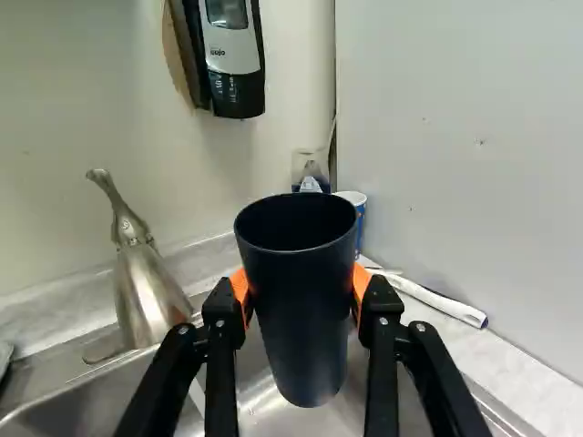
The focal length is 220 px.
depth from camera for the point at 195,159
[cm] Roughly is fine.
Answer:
42 centimetres.
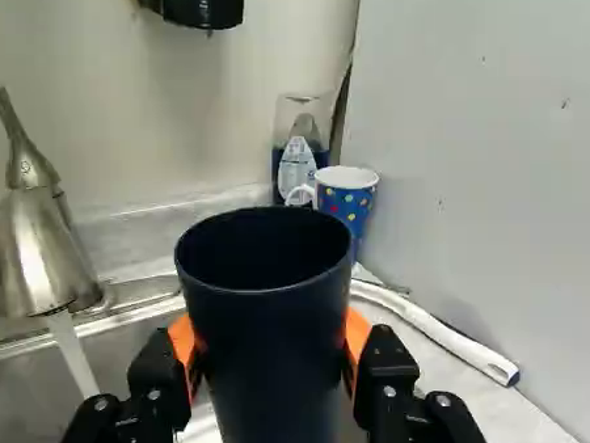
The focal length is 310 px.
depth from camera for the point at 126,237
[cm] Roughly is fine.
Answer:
46 centimetres.
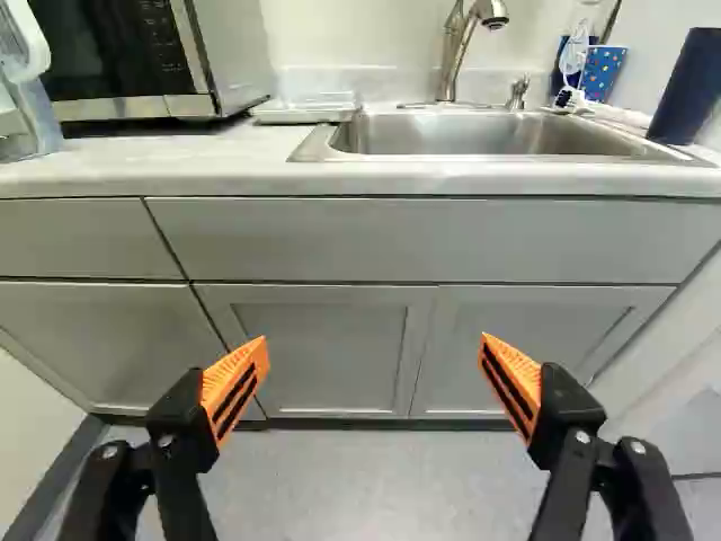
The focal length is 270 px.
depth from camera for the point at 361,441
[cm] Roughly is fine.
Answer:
89 centimetres.
